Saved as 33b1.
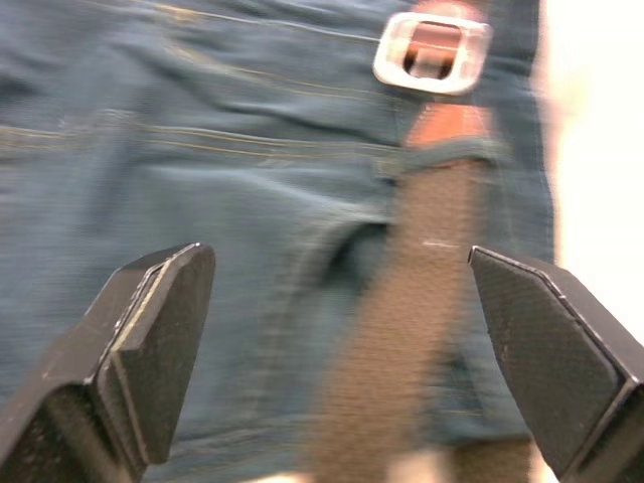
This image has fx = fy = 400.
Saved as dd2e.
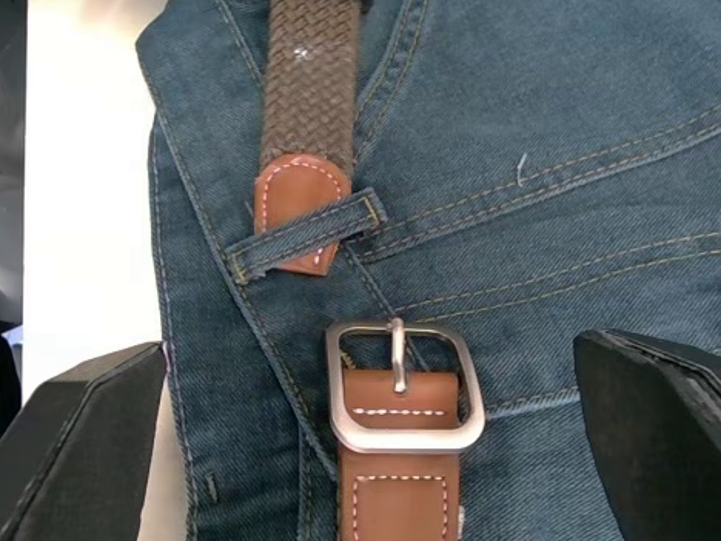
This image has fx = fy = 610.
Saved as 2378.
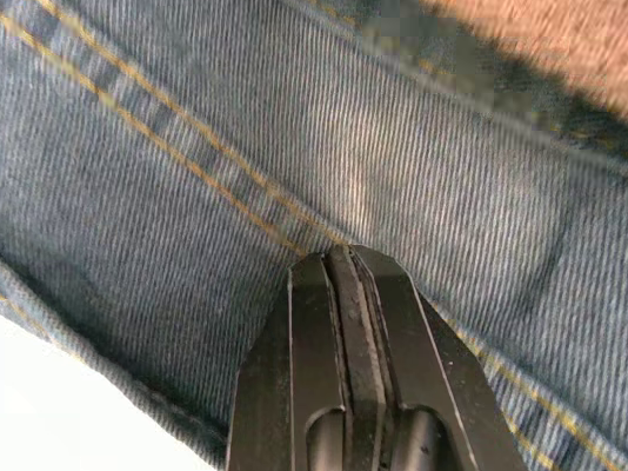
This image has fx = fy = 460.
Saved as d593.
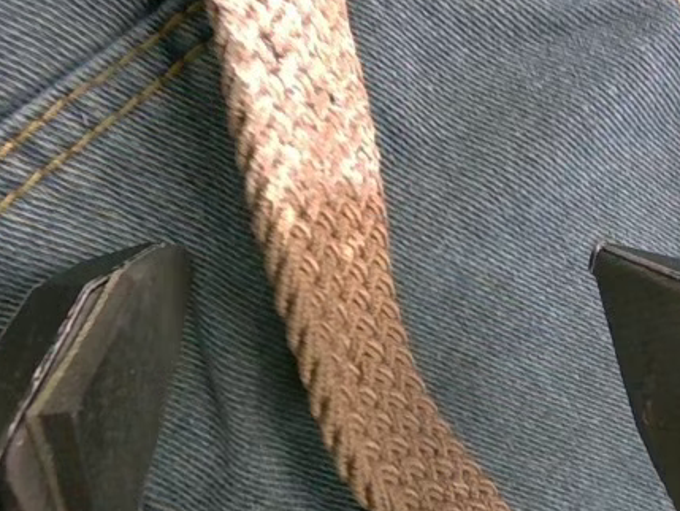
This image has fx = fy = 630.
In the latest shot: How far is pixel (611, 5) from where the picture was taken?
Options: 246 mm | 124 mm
124 mm
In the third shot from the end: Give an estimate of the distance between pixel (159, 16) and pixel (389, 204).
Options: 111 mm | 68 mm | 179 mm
111 mm
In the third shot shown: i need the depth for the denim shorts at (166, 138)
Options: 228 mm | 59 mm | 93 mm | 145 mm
93 mm
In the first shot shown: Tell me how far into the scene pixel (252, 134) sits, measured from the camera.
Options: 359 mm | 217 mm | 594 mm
217 mm
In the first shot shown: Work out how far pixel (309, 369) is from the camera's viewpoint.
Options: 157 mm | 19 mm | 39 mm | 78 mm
157 mm
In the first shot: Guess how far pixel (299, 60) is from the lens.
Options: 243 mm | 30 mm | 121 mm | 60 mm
243 mm
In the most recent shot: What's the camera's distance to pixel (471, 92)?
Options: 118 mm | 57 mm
118 mm
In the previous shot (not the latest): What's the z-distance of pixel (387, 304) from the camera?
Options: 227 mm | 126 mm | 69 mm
69 mm
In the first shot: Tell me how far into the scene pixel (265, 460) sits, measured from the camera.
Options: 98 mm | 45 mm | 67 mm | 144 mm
144 mm
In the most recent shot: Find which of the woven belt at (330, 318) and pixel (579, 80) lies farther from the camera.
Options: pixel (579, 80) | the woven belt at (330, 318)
pixel (579, 80)
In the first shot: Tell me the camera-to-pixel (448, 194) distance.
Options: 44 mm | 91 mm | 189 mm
189 mm
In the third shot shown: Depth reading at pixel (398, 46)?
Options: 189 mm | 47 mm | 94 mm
94 mm
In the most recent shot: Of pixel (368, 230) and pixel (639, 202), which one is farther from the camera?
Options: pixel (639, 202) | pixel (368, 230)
pixel (639, 202)
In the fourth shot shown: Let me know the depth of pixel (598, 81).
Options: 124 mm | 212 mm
124 mm
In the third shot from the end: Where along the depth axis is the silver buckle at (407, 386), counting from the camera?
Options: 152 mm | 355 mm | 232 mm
152 mm
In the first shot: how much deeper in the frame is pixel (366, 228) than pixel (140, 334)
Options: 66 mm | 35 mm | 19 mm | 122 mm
122 mm
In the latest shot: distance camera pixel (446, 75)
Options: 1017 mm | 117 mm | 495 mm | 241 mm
117 mm
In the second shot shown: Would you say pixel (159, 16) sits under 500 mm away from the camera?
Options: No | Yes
Yes
